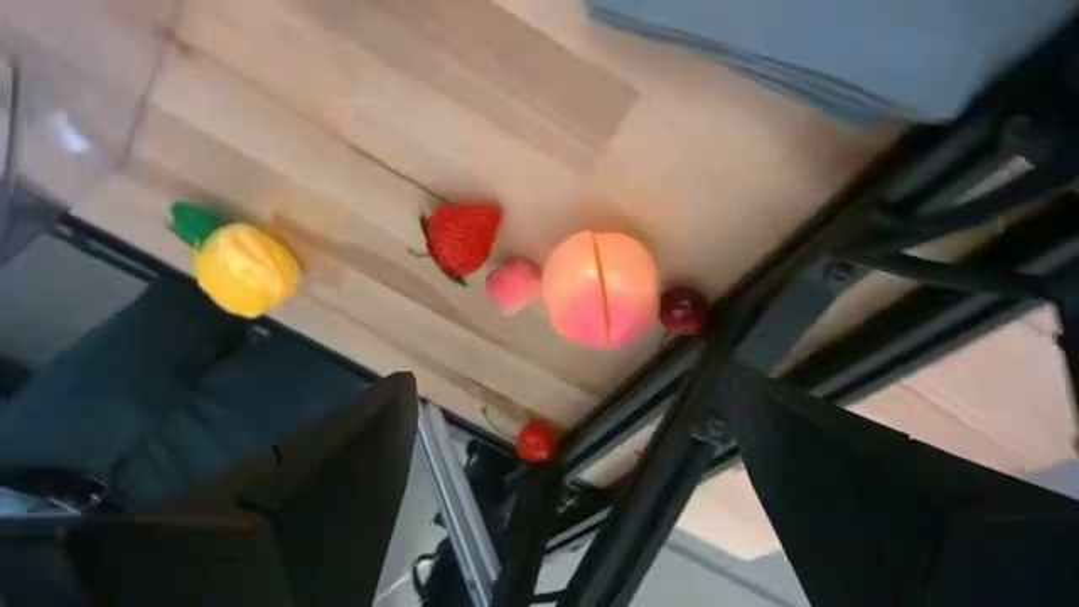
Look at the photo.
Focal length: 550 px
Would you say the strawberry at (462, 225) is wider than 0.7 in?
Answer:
yes
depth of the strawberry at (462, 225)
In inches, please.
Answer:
9.7
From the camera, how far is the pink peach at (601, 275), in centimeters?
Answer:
23.6
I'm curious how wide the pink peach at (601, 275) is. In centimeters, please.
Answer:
5.2
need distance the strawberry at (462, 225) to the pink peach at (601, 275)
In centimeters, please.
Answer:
6.6
